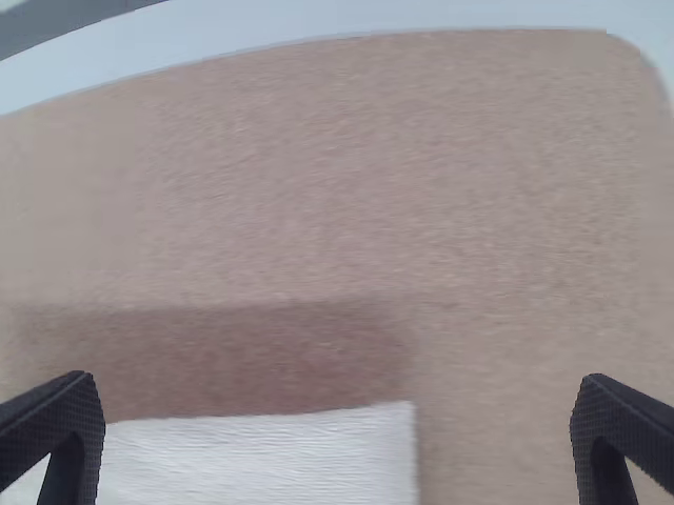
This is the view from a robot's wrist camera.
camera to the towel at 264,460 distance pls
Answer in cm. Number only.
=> 24.2
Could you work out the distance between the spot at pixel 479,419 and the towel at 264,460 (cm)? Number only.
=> 9.6
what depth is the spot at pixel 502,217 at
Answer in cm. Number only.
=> 25.0
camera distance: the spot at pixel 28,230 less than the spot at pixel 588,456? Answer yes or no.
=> no
